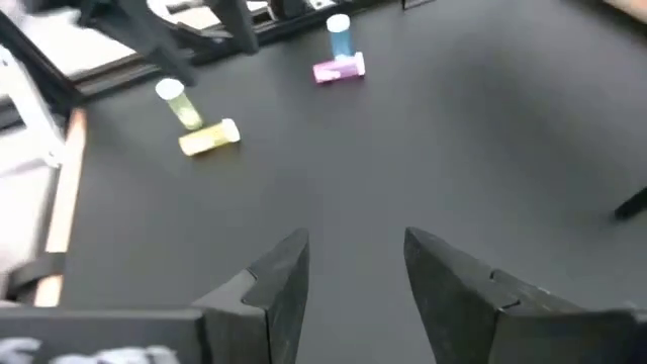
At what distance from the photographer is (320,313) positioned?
0.267m

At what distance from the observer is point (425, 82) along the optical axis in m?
0.398

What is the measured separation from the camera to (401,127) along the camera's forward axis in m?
0.364

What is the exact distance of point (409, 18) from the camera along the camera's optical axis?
47.8cm

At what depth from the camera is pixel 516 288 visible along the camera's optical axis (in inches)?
2.52

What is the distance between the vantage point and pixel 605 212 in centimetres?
27.7

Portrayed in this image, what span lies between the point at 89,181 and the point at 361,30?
41.4cm

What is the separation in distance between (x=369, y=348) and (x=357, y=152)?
0.192 meters

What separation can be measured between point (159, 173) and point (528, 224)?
1.271 feet

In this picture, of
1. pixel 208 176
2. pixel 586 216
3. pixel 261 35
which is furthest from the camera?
pixel 261 35

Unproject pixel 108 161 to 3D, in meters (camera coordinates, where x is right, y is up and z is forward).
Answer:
(-0.271, 0.028, 0.406)

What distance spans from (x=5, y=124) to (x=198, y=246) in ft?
1.291

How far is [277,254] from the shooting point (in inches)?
3.23

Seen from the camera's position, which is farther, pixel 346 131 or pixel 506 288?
pixel 346 131

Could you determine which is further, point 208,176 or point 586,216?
point 208,176

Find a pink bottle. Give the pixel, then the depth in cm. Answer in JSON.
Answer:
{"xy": [339, 69], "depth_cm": 41.4}

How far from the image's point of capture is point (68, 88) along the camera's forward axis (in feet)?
1.521

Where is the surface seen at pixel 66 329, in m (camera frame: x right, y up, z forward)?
(-0.028, -0.015, 0.034)
